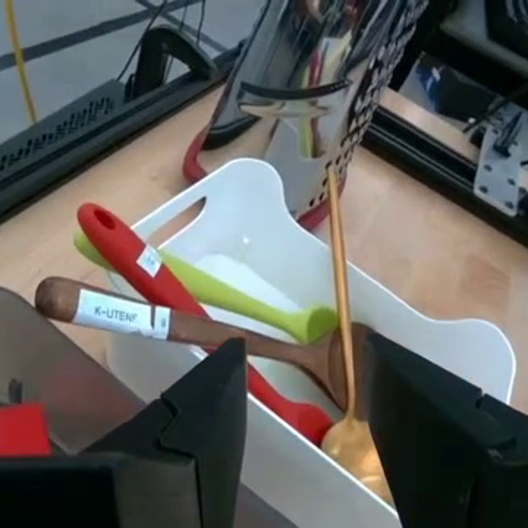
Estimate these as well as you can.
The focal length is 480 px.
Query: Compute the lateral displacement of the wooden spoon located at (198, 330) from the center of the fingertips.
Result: For the wooden spoon located at (198, 330): 34 mm to the left.
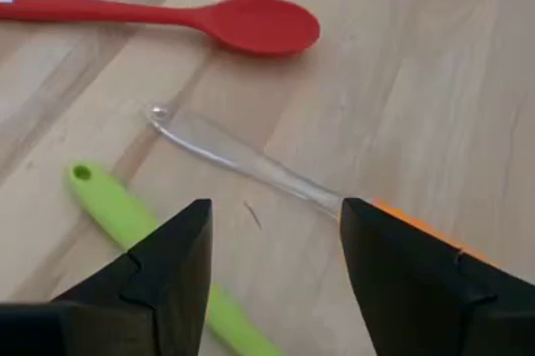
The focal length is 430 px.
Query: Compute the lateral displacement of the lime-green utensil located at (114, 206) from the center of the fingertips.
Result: For the lime-green utensil located at (114, 206): 60 mm to the left.
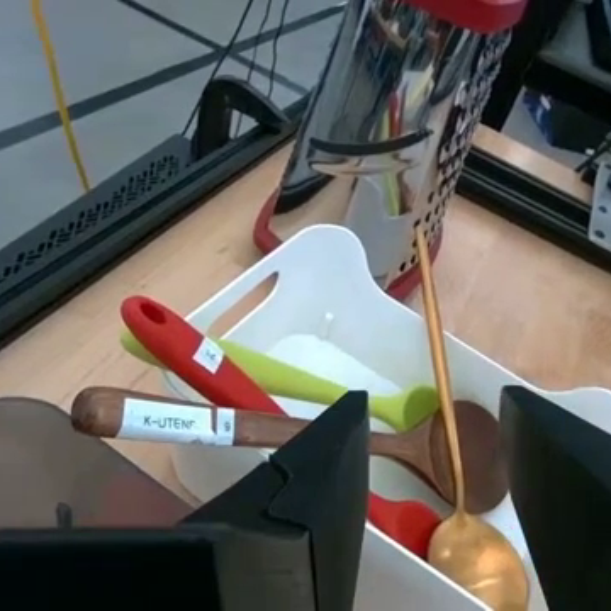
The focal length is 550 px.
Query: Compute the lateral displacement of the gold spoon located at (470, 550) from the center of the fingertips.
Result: For the gold spoon located at (470, 550): 31 mm to the right.
